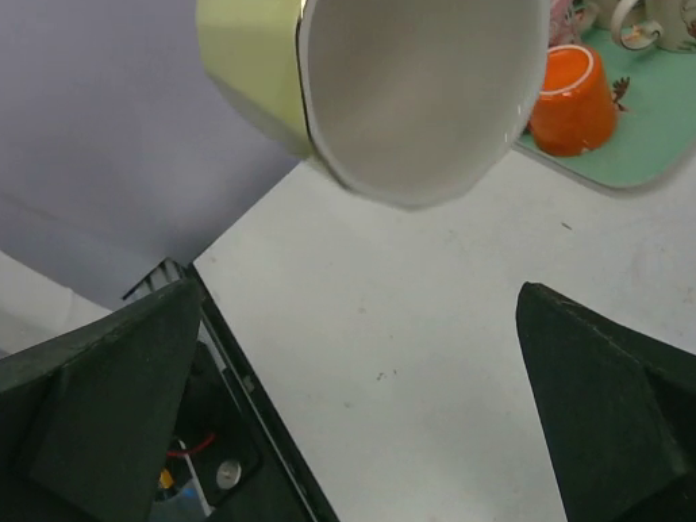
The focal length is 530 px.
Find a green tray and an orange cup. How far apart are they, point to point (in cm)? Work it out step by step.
Green tray: pixel (670, 96), depth ≈ 55.3 cm
Orange cup: pixel (575, 119), depth ≈ 52.9 cm
Offset across the image ≈ 11.5 cm
Depth offset = 55.3 − 52.9 = 2.4 cm
Total distance = √(offset across the image² + depth offset²) = √(11.5² + 2.4²) = 11.7 cm
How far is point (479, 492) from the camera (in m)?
0.427
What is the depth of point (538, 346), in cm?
13.1
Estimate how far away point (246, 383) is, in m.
0.605
